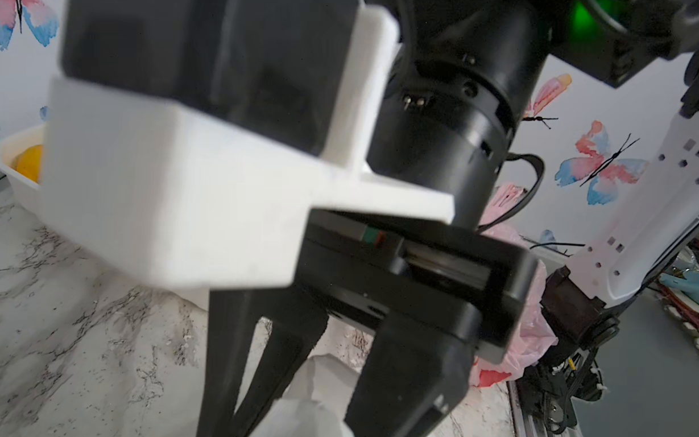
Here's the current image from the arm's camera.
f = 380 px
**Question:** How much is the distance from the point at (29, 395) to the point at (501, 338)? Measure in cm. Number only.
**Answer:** 40.3

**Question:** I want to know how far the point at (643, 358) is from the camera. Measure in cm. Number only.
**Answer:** 62.4

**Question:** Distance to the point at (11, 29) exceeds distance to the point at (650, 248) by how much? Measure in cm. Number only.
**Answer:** 9.6

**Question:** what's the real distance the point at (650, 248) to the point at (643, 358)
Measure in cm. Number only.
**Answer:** 34.5

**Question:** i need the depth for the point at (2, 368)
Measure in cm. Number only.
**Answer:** 32.0

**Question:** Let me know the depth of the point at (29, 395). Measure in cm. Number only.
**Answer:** 31.2

